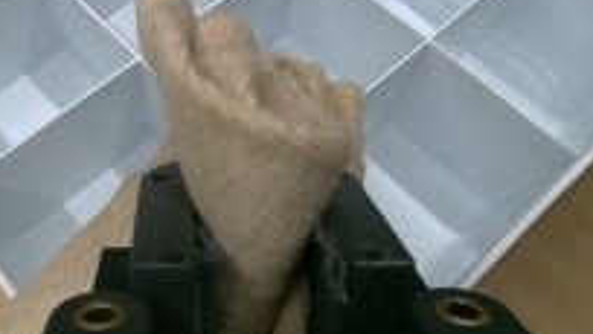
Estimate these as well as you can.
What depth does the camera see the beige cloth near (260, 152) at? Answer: 8.1 cm.
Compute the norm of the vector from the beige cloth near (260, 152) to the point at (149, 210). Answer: 1.8 cm.
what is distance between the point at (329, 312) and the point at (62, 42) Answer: 22.7 cm.
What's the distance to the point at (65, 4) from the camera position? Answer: 23.0 cm.
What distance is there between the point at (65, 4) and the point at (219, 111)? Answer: 17.6 cm.
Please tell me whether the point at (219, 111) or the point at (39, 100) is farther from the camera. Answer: The point at (39, 100).
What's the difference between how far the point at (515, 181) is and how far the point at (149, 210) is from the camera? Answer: 15.8 cm.
